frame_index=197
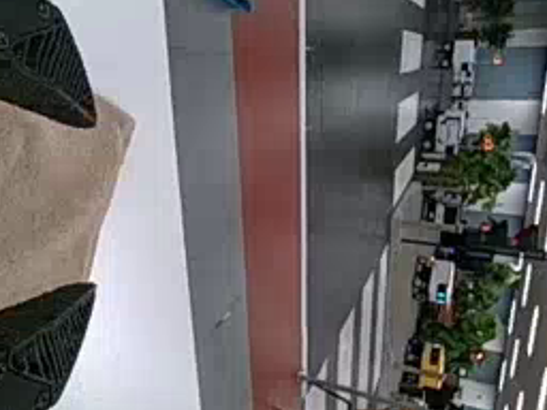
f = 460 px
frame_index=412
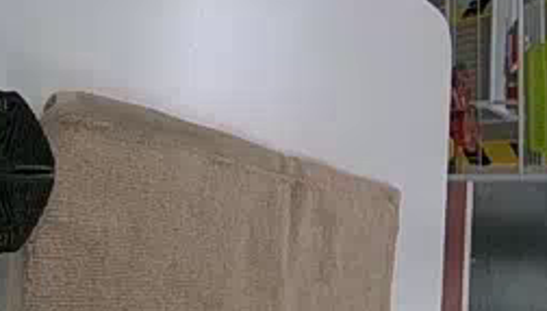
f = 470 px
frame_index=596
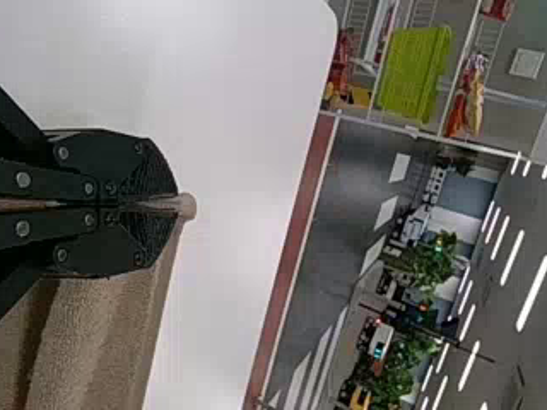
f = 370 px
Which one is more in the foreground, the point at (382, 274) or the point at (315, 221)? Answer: Pretty sure it's the point at (315, 221).
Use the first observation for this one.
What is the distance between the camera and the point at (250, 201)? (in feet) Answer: Roughly 8.4 feet.
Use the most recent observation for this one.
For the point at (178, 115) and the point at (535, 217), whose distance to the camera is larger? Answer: The point at (535, 217), I'd say.
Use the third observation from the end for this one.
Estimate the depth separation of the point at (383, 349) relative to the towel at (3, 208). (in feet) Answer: Close to 21.8 feet.
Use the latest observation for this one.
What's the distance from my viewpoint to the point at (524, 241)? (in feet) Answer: About 23.0 feet.
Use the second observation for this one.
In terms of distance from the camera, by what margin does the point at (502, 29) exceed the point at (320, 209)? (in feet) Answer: About 4.9 feet.
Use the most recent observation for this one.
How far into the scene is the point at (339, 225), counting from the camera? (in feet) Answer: The point at (339, 225) sits about 14.3 feet away.
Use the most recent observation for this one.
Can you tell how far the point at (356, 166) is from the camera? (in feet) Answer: I'd estimate 13.8 feet.
